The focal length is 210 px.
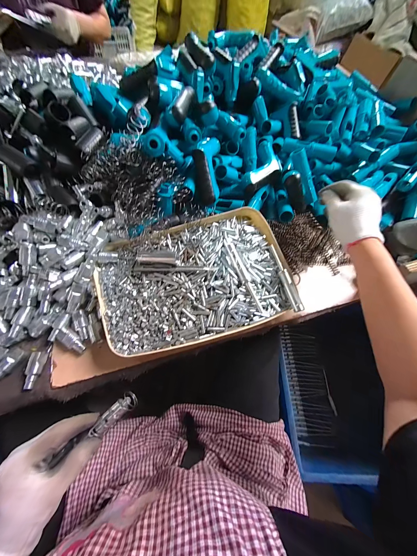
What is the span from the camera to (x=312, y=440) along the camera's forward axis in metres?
0.623

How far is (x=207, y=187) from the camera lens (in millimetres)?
441

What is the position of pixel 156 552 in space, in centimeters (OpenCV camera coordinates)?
(-4.7, 24.7, 19.3)

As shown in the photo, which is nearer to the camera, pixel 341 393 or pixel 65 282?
pixel 65 282

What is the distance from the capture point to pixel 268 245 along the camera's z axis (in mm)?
424

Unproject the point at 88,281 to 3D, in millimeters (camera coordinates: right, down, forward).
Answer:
(-205, 5, 366)

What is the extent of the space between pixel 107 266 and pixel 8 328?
0.179 meters

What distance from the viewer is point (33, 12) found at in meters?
0.712

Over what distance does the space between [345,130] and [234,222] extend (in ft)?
1.439

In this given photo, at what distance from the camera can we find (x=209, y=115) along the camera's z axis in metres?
0.446

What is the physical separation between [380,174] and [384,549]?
675 millimetres

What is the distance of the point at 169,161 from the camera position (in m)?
0.426

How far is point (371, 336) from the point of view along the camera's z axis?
1.030ft

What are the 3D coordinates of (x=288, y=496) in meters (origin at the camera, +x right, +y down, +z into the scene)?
(0.151, 0.415, 0.405)

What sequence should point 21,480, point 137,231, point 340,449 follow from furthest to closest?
point 340,449 > point 137,231 > point 21,480

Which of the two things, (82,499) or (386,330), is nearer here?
(386,330)

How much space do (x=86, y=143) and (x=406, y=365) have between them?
614 millimetres

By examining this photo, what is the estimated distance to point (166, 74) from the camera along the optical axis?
0.492m

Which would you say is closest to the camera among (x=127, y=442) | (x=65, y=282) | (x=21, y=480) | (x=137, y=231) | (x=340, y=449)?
(x=21, y=480)

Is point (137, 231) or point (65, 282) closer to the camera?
point (65, 282)

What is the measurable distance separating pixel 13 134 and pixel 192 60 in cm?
43.0

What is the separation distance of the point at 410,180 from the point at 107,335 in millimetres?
709

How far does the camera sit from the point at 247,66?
21.45 inches
